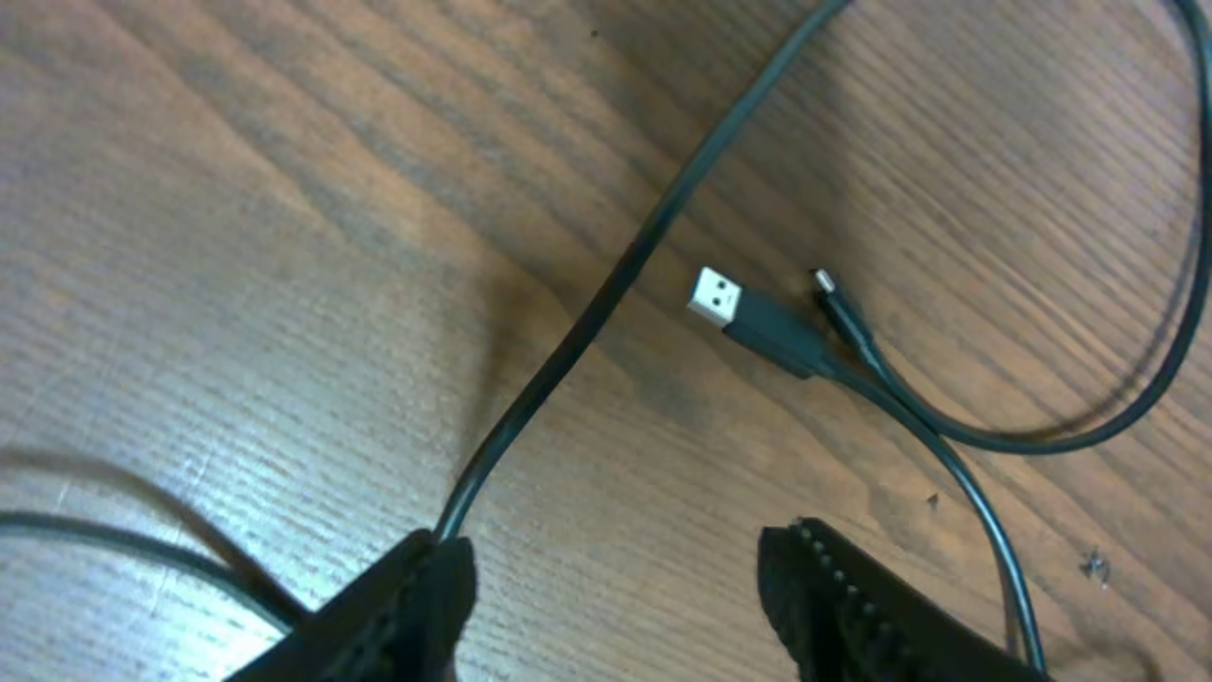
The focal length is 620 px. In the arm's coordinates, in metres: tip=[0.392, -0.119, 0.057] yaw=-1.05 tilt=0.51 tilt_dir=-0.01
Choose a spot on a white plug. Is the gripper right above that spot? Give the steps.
White plug: pixel (716, 292)
Where the gripper would land: (537, 466)
Offset right in the picture ≈ 0.046 m
Offset up in the picture ≈ 0.046 m
Picture right, in the arm's axes = (cos(yaw), sin(yaw)) = (cos(-1.05), sin(-1.05)) = (0.498, -0.867)
Picture up, in the arm's axes = (-sin(yaw), cos(yaw)) = (0.867, 0.498)
Move = offset right × picture right + offset up × picture up = 0.046 × (0.498, -0.867) + 0.046 × (0.867, 0.498) = (0.063, -0.017) m
New position = tip + move = (0.392, -0.119) + (0.063, -0.017) = (0.455, -0.136) m
Distance to move = √(0.063² + (-0.017)²) = 0.065 m
Lined up (within 0.02 m)? 0.065 ≥ 0.02, so no
